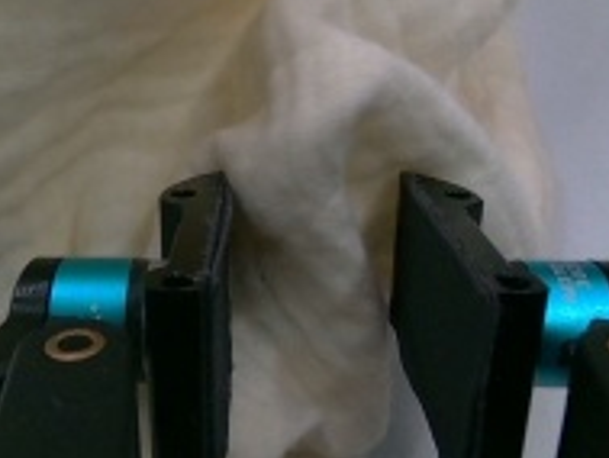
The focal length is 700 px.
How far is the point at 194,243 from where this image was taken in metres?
0.080

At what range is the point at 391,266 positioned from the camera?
0.104 m

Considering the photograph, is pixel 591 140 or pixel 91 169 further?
pixel 591 140

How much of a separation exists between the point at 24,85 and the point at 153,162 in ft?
0.085

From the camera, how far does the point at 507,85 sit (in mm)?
141

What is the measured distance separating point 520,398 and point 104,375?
42 mm

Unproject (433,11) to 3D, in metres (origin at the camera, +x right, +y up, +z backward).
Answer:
(0.023, 0.039, -0.125)

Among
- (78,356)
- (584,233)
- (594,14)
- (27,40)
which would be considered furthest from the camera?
(594,14)

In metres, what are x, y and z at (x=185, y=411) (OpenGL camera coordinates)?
(-0.013, -0.019, -0.074)

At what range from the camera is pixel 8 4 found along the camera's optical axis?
0.298 ft

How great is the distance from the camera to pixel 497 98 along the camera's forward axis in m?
0.136

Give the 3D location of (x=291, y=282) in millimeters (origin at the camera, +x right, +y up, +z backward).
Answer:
(-2, -7, -99)

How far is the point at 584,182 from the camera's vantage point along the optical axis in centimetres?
14.6

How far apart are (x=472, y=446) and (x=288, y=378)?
2.9 cm

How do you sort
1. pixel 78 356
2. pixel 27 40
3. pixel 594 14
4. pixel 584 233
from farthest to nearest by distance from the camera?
pixel 594 14 → pixel 584 233 → pixel 27 40 → pixel 78 356

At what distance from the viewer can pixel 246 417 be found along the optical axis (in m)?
0.095

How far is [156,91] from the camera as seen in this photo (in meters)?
0.116

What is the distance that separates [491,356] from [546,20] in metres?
0.112

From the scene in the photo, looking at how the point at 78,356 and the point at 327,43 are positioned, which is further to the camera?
the point at 327,43

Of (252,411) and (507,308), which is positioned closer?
(507,308)

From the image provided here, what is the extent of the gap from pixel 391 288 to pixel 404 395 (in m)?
0.015

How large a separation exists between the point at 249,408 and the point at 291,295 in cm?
1.6

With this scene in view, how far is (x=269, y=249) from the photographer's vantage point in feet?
0.328
